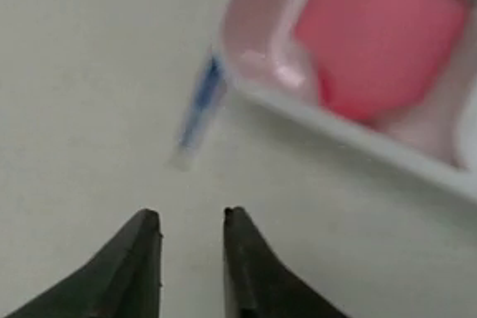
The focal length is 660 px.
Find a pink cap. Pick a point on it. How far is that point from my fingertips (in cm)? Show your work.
Where the fingertips would meet: pixel (192, 222), depth ≈ 14.9 cm
Pink cap: pixel (380, 28), depth ≈ 16.5 cm
Forward = object depth − fingertip depth = 16.5 − 14.9 = 1.6 cm
Right of the fingertips ≈ 4.7 cm
Down from the fingertips ≈ -4.7 cm
Total distance = √(forward² + right² + down²) = √(1.6² + 4.7² + (-4.7)²) = 6.8 cm
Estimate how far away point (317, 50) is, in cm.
17.4
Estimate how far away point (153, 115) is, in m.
0.239
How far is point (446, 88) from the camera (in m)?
0.170
